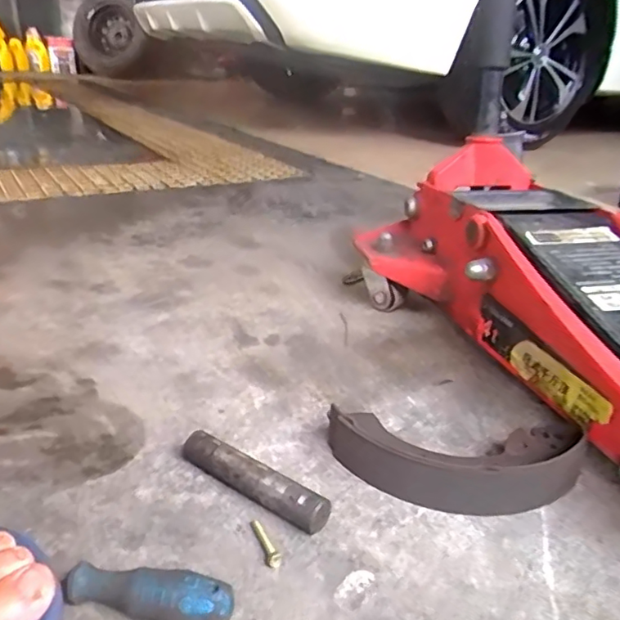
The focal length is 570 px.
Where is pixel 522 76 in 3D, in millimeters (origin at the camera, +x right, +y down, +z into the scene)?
(637, -701, 1709)

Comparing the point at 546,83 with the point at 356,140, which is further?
the point at 356,140

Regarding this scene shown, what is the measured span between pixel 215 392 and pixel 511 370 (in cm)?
29.6

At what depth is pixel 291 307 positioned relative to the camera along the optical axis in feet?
2.393

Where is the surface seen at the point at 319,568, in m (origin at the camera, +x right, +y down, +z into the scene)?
(0.006, 0.166, 0.366)

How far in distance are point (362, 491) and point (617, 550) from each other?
0.575 feet

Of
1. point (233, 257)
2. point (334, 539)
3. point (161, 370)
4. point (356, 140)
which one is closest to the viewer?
point (334, 539)

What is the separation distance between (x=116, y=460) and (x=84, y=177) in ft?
3.537

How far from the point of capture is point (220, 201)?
1233mm

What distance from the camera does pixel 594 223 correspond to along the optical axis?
0.596 m

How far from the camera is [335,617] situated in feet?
1.097

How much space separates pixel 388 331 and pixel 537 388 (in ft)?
0.614

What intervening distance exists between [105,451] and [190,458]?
73mm

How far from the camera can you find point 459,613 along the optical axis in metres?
0.340

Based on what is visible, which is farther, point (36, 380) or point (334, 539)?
point (36, 380)

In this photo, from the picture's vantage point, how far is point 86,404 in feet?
1.693

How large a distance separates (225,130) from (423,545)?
1936mm

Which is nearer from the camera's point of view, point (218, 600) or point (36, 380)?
point (218, 600)

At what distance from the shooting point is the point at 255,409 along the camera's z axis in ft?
1.711

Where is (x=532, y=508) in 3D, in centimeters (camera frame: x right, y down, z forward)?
(16.1, 14.4, 41.3)

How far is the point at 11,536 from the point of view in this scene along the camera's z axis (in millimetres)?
332

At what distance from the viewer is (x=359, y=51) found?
176.2cm

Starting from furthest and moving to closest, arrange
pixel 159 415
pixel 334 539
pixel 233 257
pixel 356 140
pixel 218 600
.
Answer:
pixel 356 140
pixel 233 257
pixel 159 415
pixel 334 539
pixel 218 600
